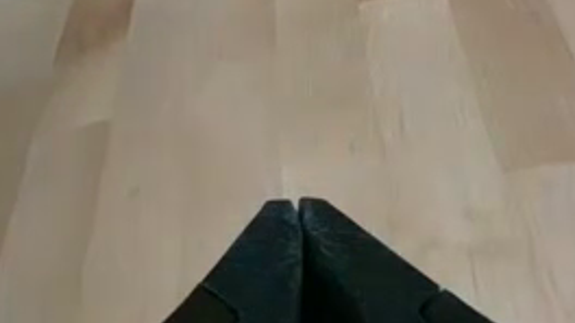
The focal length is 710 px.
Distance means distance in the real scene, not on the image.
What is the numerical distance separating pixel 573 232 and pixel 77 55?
0.997 ft

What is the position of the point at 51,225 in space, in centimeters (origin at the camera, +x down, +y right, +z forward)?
(3.2, -12.0, 35.2)

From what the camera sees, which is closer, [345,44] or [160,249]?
[160,249]

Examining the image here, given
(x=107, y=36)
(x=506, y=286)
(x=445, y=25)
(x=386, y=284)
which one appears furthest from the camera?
(x=107, y=36)

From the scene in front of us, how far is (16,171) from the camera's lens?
1.256 ft

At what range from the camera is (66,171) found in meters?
0.37

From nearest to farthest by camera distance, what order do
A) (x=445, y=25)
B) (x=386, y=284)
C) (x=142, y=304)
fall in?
(x=386, y=284) < (x=142, y=304) < (x=445, y=25)

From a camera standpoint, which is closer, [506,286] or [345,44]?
[506,286]

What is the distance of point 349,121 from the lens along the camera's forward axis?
1.148 feet

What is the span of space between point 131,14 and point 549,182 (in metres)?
0.28

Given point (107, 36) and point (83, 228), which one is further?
point (107, 36)

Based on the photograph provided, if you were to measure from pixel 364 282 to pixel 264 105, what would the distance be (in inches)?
11.71

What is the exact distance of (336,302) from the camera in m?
0.08

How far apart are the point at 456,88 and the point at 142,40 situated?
0.20 metres

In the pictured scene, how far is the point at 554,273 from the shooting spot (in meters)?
0.28

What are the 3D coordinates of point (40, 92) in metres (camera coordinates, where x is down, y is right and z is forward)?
(-0.042, -0.153, 0.422)

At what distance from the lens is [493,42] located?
36.1cm

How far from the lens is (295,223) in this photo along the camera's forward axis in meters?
0.10

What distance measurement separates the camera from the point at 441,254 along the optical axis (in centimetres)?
29.4

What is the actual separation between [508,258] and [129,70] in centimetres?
24.1

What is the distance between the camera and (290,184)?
0.33 meters

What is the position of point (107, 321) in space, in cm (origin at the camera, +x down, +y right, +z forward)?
(7.0, -7.9, 31.0)

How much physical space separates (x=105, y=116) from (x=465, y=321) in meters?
0.35
